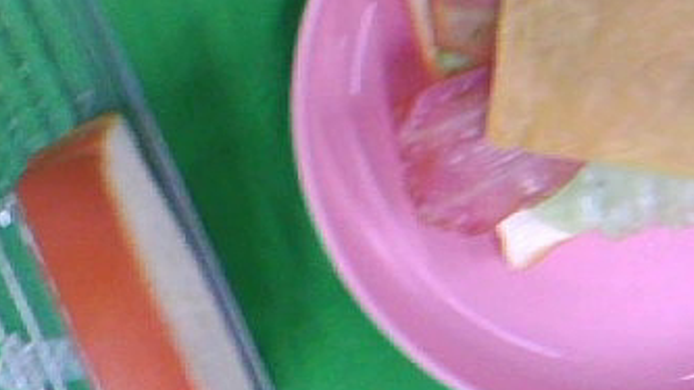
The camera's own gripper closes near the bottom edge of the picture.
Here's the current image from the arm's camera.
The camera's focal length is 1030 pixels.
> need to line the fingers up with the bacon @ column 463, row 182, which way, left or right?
Right
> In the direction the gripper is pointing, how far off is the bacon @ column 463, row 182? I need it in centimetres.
18.5 centimetres
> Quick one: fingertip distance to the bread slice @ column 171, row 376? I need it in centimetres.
9.5 centimetres
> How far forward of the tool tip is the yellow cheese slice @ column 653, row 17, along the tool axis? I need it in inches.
7.7 inches
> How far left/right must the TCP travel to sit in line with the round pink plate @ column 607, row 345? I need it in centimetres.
Right 9.6 centimetres
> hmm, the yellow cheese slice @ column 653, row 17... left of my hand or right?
Right
